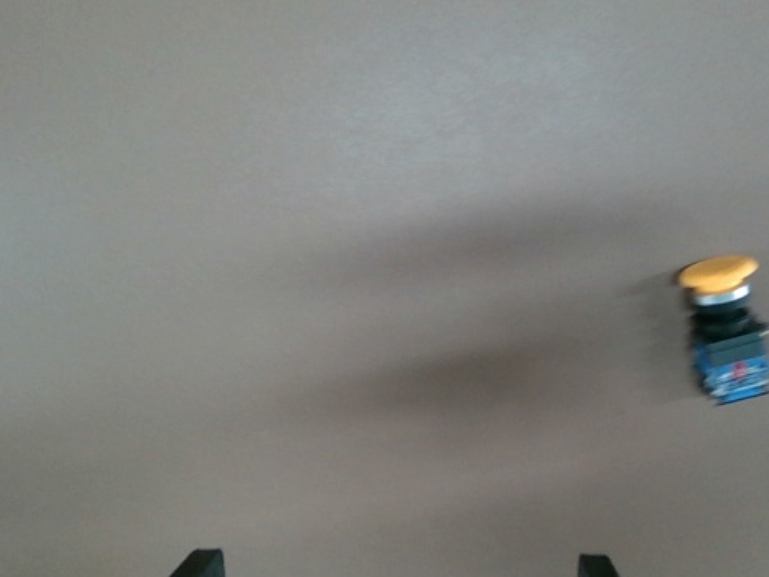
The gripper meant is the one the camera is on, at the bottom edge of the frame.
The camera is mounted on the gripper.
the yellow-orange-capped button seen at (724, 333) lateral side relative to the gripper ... Right.
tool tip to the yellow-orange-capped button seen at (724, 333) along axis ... 181 millimetres.
